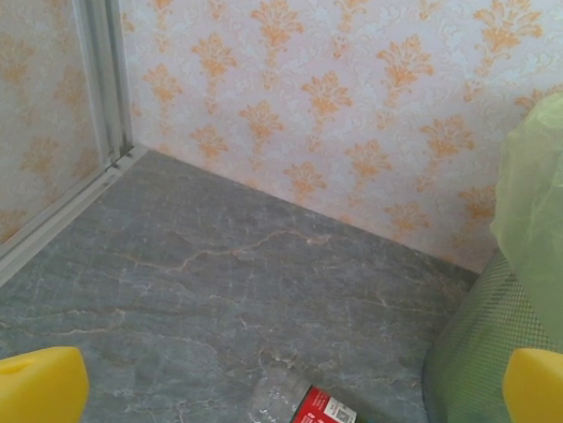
Input: Depth to the spot at pixel (471,278), please.
Output: Roughly 53.2 cm from the viewpoint.
Input: Work out how far the spot at pixel (167,390) is from the camera's viewpoint.
Output: It's 38.0 cm away.
Input: Which one is less deep in the scene, the spot at pixel (292,232) or the spot at pixel (144,356)?
Output: The spot at pixel (144,356) sits closer.
Input: What's the range from the camera to the spot at pixel (406,135)?
Output: It's 47.1 cm away.
Input: Depth reading at the spot at pixel (50,88)?
Output: It's 50.0 cm away.
